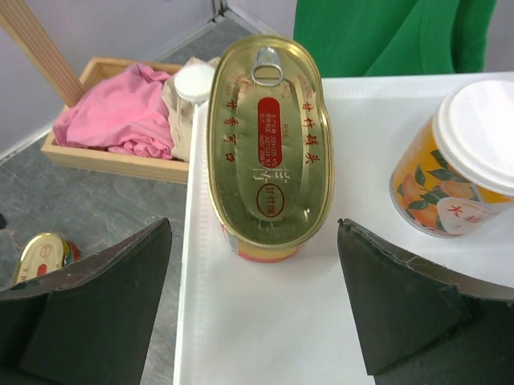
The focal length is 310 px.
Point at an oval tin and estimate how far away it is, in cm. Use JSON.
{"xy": [269, 144], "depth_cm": 17.7}
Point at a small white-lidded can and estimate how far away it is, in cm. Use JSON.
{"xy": [461, 168], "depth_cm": 14.9}
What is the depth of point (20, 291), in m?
0.067
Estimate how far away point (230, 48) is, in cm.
20.0
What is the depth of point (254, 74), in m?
0.197
